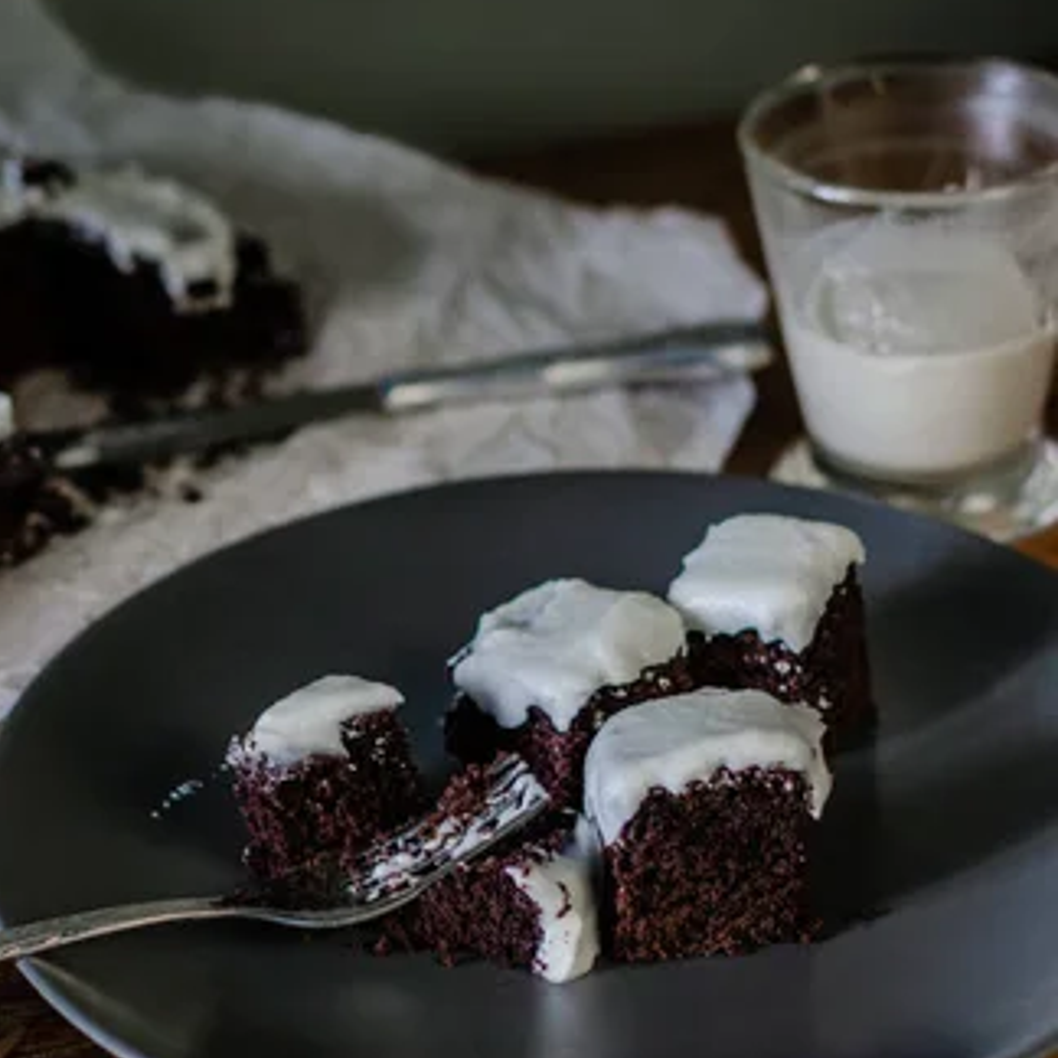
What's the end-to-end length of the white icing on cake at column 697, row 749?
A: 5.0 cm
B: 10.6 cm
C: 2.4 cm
A
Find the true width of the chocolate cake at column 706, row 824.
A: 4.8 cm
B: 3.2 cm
A
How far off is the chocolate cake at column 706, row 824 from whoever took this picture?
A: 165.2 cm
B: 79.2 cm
B
